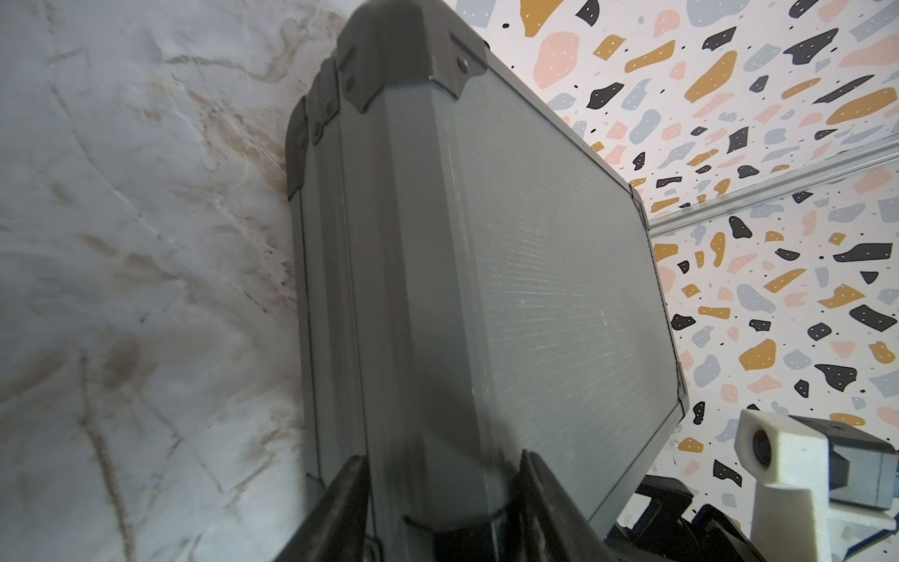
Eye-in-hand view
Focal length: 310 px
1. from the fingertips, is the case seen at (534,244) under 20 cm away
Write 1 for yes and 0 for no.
1
